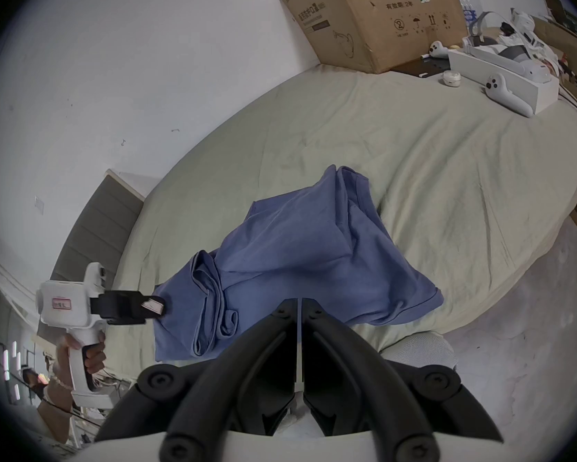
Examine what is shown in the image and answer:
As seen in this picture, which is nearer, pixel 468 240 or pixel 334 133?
pixel 468 240

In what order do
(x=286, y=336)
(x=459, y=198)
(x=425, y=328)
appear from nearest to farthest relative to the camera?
(x=286, y=336) → (x=425, y=328) → (x=459, y=198)

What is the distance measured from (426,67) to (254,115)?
67.0cm

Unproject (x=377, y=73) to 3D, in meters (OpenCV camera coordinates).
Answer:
(0.273, -0.492, 0.437)

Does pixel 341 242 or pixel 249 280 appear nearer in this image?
pixel 341 242

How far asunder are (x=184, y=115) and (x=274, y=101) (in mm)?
605

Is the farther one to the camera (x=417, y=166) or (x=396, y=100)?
(x=396, y=100)

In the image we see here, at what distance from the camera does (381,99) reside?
345 millimetres

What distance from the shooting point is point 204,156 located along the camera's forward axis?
0.763 m

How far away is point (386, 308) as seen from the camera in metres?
0.156

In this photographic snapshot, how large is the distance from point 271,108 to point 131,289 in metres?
0.835

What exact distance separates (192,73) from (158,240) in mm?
894

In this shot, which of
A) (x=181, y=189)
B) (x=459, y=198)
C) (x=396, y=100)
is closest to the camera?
(x=459, y=198)

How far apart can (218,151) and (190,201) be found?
0.250 m

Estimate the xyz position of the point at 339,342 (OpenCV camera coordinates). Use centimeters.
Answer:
(1.9, 4.3, 6.6)

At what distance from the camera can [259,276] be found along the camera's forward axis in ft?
0.804

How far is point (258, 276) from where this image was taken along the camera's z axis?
24.6 cm

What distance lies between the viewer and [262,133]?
53.9 centimetres

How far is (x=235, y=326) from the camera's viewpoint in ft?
0.766

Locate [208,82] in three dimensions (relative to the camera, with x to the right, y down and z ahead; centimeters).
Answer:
(-45.0, -79.8, 81.0)

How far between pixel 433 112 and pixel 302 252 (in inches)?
13.82

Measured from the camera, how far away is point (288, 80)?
0.841 metres

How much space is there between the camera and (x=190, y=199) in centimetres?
57.2
